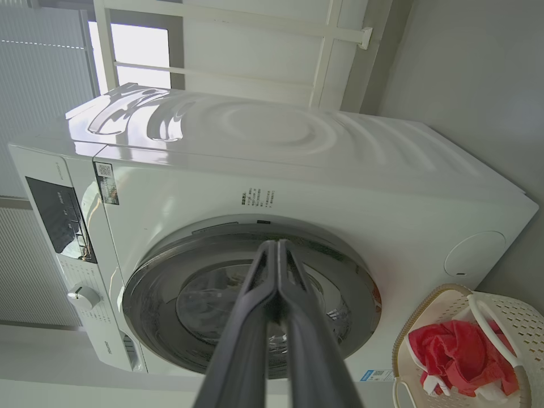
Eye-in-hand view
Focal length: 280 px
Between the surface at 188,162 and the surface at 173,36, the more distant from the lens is the surface at 173,36.
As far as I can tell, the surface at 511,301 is 41.1 centimeters from the camera.
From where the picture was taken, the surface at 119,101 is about 53.0 centimeters away.
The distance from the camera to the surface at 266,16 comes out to 94.7 centimeters.
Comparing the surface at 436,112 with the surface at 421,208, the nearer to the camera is the surface at 421,208.
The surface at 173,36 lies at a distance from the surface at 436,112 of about 92.0 centimeters.
